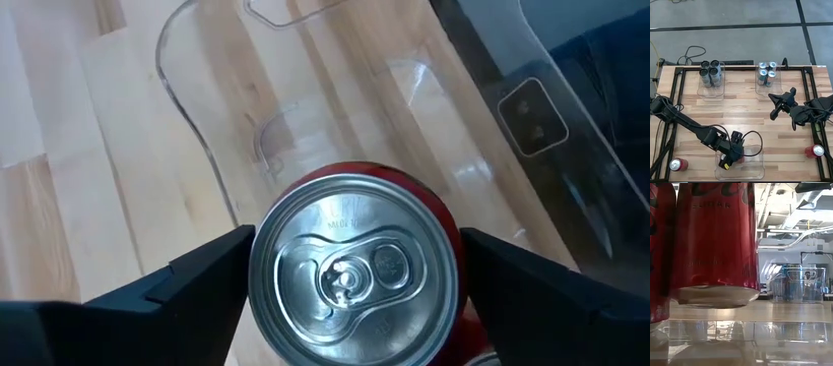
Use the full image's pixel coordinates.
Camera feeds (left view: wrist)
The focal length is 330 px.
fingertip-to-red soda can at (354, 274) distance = 0.026 m
